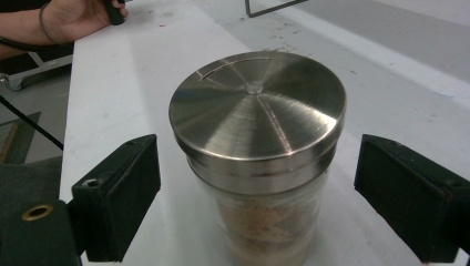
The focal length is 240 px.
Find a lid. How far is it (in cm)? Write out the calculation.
Pixel: (258, 104)
Edges: (171, 122), (341, 122)
Apparent span = 341 - 171 = 170 px
Real span ≈ 4.3 cm
Depth = focal length · real span / apparent span = 240 · 4.3 / 170 = 6.1 cm
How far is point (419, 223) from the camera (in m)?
0.067
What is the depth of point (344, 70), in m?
0.241
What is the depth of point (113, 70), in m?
0.316
